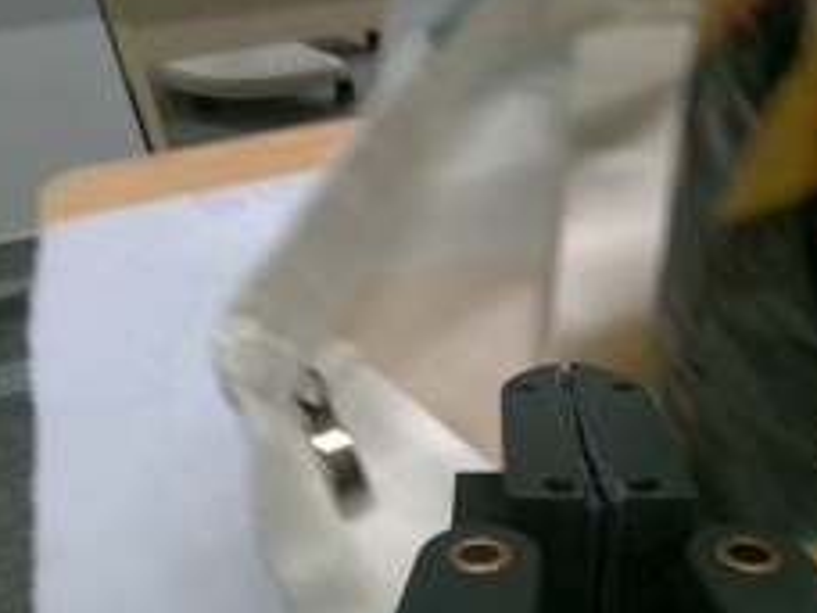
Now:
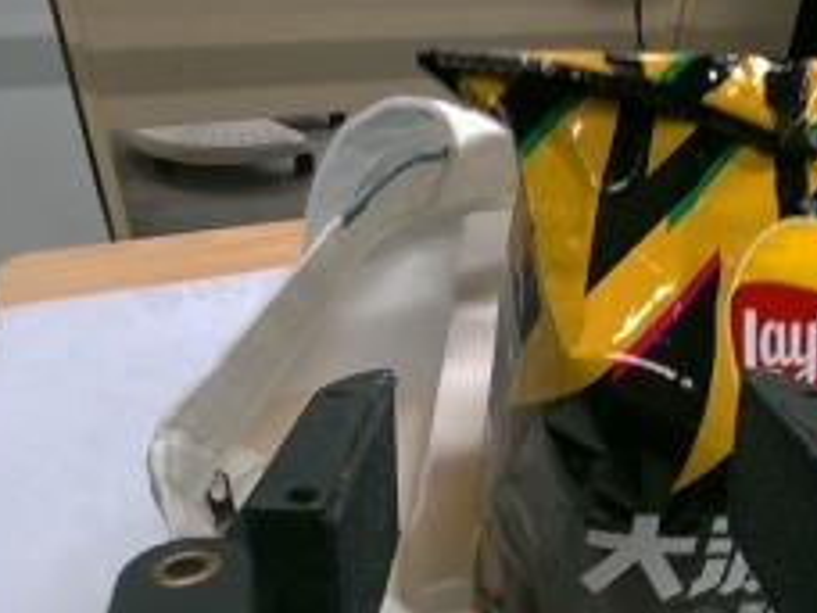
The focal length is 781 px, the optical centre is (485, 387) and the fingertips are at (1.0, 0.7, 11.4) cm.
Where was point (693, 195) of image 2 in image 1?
out of view
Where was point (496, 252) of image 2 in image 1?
[627, 79]
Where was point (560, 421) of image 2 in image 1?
out of view
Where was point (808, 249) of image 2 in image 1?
out of view
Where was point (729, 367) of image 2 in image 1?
out of view
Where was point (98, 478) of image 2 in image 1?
[171, 391]
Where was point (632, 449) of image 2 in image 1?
out of view
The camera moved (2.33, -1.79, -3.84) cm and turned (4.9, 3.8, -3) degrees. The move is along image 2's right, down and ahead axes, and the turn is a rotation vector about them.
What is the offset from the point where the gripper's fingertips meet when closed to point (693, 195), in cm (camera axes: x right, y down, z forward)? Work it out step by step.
Match in image 1: out of view, so can't triangulate
Depth by eye ≈ 15.3 cm
Right of the camera = (x − centre x) × depth / focal length = (693 − 485) × 15.3 / 781 = 4.1 cm
Down from the camera = (y − centre y) × depth / focal length = (195 − 387) × 15.3 / 781 = -3.8 cm
Offset = (right, down, depth) − fingertips = (4.1, -3.8, 15.3) − (1.0, 0.7, 11.4) = (3.1, -4.5, 3.9) cm
Between the fingers? no
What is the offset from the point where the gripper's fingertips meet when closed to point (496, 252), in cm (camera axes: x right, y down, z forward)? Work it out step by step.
Match in image 1: (627, 79)
Lens distortion: small
With the camera's turn undone = (627, 79) rotated by (-4.9, -3.8, 3) degrees = (584, 163)
Shift in y = 163 − 252 = -89 px
Pixels from centre = 163 − 387 = -224 px
Depth = (focal length × move down − pixels from centre × move ahead) / shift = (781 × (-1.79) − (-224) × (-3.84)) / (-89) = (-1397.99 − 860.16) / (-89) = -2258.15 / (-89) = 25.4 cm
Right of the camera = (x − centre x) × depth / focal length = (496 − 485) × 25.4 / 781 = 0.4 cm
Down from the camera = (y − centre y) × depth / focal length = (252 − 387) × 25.4 / 781 = -4.4 cm
Offset = (right, down, depth) − fingertips = (0.4, -4.4, 25.4) − (1.0, 0.7, 11.4) = (-0.6, -5.1, 14.0) cm
Between the fingers? no
